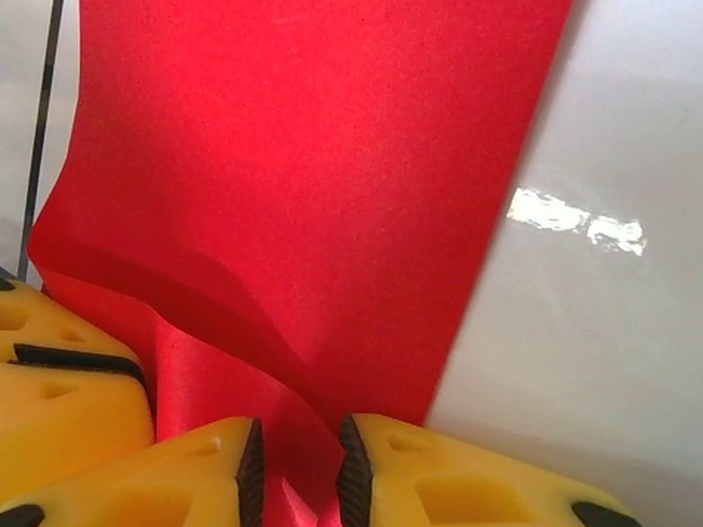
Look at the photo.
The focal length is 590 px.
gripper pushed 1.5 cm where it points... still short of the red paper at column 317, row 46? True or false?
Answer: true
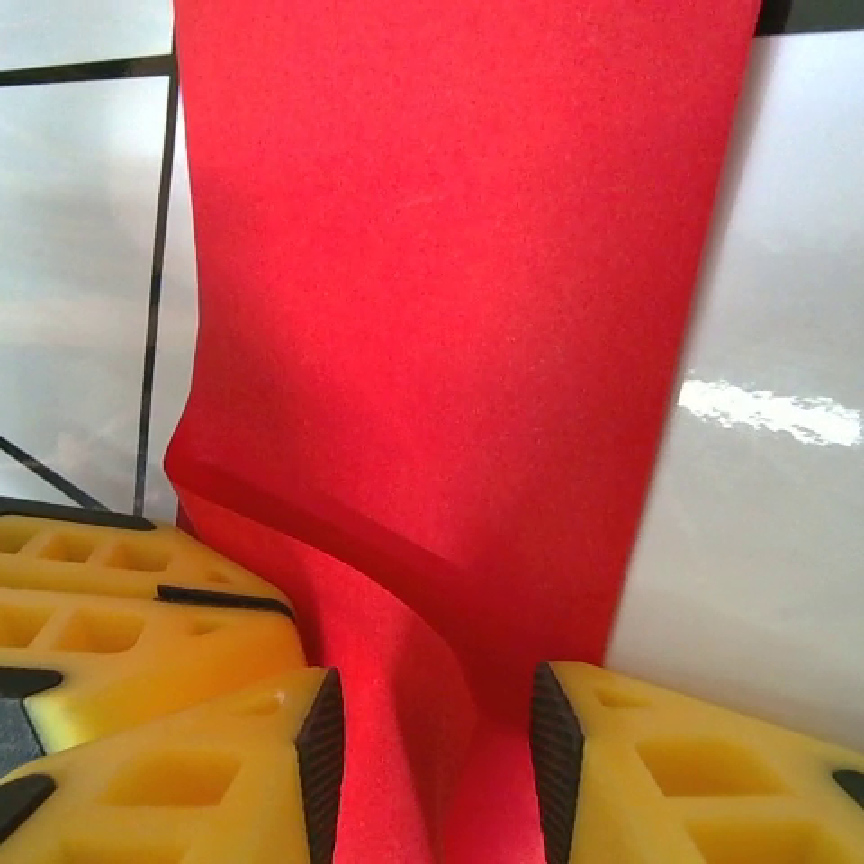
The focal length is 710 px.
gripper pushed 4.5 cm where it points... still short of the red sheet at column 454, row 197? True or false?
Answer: false
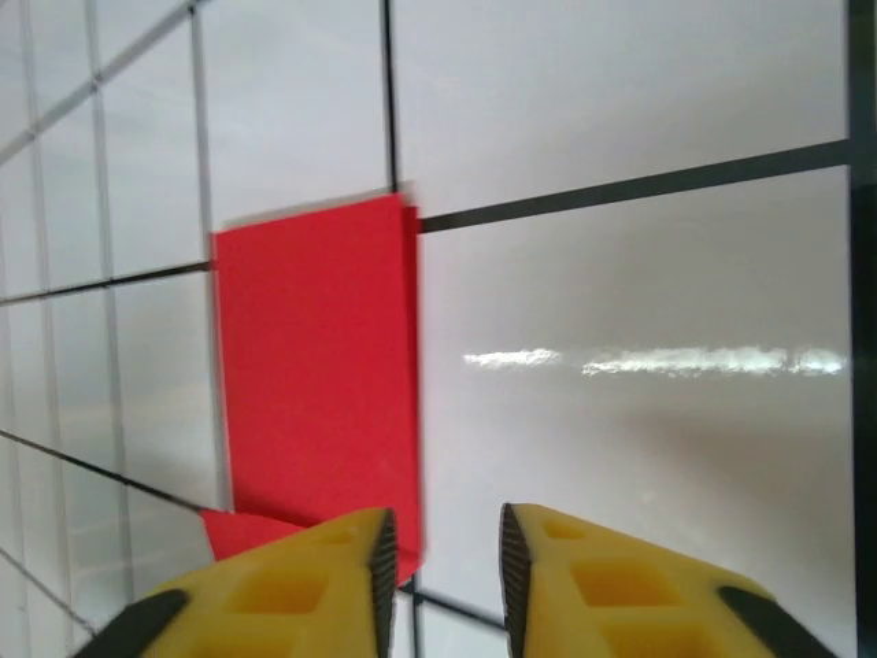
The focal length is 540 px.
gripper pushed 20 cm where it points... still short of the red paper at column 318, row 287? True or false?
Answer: false
